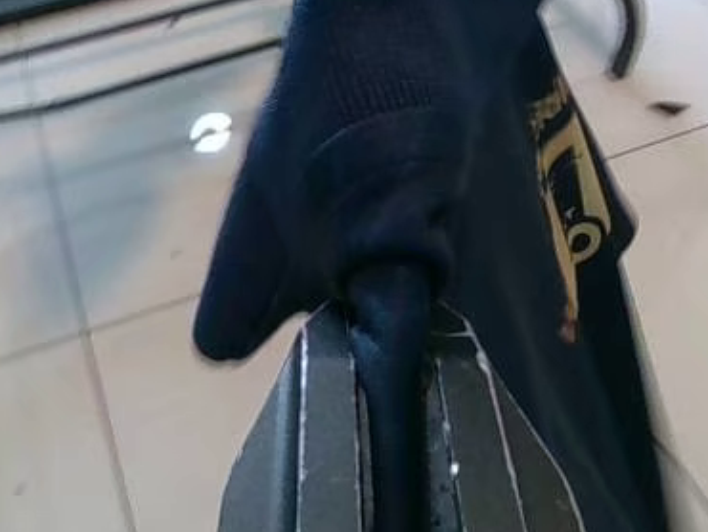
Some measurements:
Estimate how far from the lens the surface at (x=62, y=282) is. In centimeters, please.
=> 87.6
Order the surface at (x=69, y=395) and the surface at (x=377, y=301) by distance to the camera: which is closest?
=> surface at (x=377, y=301)
In this image, which is closer: the surface at (x=221, y=265) or the surface at (x=414, y=437)?
=> surface at (x=414, y=437)
How far away from the viewer does the surface at (x=4, y=288) sit, in centimeters?
=> 86.9
What is the distance between the camera and the surface at (x=138, y=377), in centimeters?
=> 81.9
Any idea how far the surface at (x=69, y=395) is from the surface at (x=138, y=377), in centimeters?
=> 7.3
Give the 3D distance separating the surface at (x=62, y=282) and the surface at (x=221, y=265). In centimeters, please.
=> 83.2
